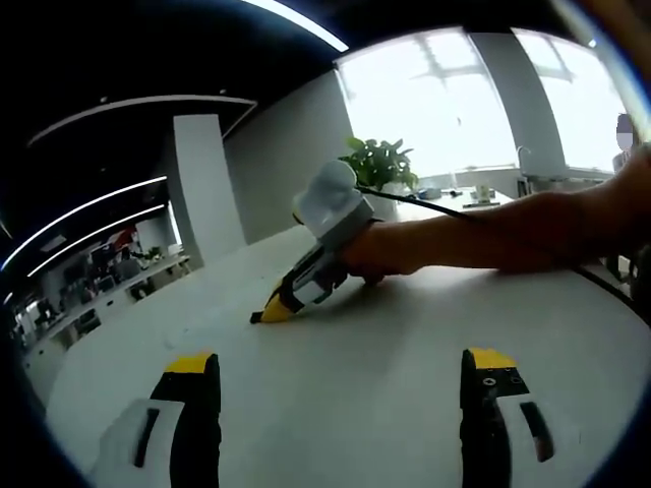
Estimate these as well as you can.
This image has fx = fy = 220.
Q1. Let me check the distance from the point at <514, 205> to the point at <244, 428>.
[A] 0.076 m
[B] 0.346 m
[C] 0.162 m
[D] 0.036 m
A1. B

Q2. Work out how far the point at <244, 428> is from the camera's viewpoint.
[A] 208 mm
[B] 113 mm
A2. B

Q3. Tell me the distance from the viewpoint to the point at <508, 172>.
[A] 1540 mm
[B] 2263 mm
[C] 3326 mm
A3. A

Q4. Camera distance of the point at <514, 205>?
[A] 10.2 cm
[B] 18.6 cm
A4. B

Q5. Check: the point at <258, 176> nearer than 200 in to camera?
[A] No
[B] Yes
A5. B

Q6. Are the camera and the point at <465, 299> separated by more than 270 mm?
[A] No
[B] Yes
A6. A

